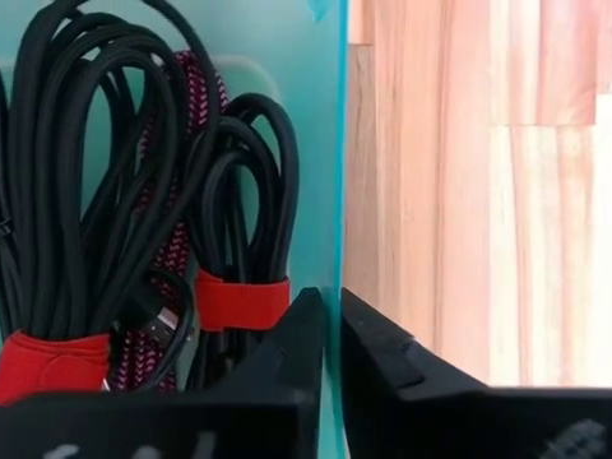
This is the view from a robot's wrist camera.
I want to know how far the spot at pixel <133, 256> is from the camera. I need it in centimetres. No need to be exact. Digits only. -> 10
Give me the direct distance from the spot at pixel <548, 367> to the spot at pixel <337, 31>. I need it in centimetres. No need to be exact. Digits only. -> 15
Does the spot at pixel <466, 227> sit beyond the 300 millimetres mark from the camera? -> no
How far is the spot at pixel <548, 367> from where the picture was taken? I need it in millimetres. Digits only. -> 166
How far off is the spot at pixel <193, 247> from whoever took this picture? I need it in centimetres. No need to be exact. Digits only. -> 11
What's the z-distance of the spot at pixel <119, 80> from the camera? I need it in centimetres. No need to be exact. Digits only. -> 11
